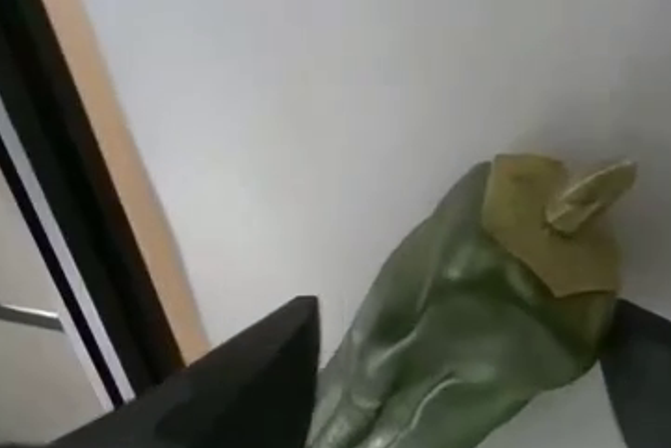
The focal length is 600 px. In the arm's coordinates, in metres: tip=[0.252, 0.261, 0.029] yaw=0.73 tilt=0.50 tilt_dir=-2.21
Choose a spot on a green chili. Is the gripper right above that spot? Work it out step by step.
Green chili: at (447, 333)
Where the gripper would land: (462, 322)
Error right in the picture ~ 0.002 m
Error up in the picture ~ 0.006 m
Picture right, in the arm's axes = (cos(yaw), sin(yaw)) = (cos(0.73), sin(0.73)) = (0.745, 0.667)
Picture up, in the arm's axes = (-sin(yaw), cos(yaw)) = (-0.667, 0.745)
Move = error right * picture right + error up * picture up = 0.002 * (0.745, 0.667) + 0.006 * (-0.667, 0.745) = (-0.003, 0.006) m
Target = tip + move = (0.252, 0.261) + (-0.003, 0.006) = (0.249, 0.267) m
Length of the move = sqrt((-0.003)**2 + 0.006**2) = 0.007 m
Lined up (within 0.02 m)? 0.007 < 0.02, so yes
